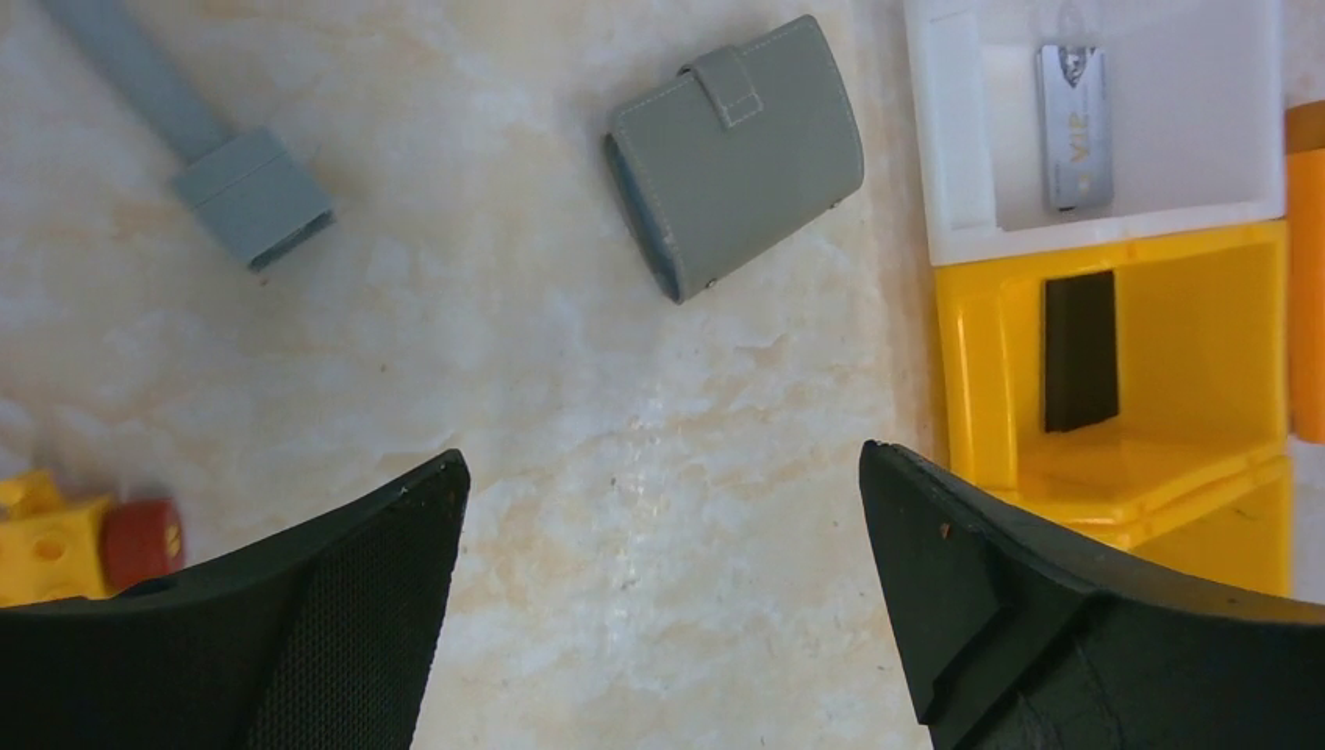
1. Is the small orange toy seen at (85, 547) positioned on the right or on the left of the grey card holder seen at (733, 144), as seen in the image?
left
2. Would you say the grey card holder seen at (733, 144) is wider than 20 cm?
no
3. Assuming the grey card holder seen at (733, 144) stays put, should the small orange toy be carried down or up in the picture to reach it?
up
